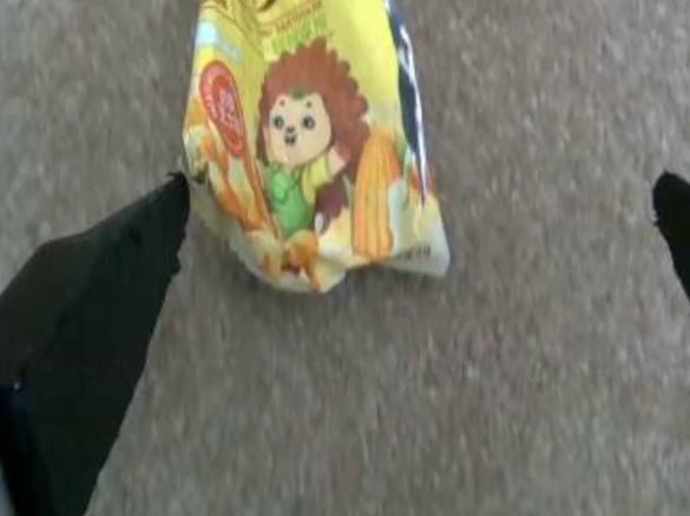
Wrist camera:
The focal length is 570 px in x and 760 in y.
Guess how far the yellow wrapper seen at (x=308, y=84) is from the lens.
As far as I can tell, the yellow wrapper seen at (x=308, y=84) is 15.5 cm from the camera.

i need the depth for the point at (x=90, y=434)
The distance from the camera to the point at (x=90, y=434) is 8.8 cm.

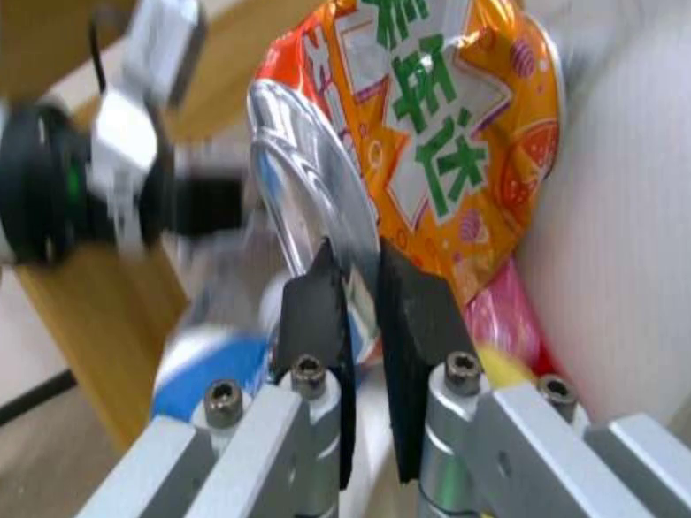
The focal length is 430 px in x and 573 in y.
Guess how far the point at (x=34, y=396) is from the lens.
As far as I can tell, the point at (x=34, y=396) is 118.8 cm from the camera.

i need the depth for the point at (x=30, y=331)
The distance from the camera to the point at (x=30, y=331) is 114.0 cm.

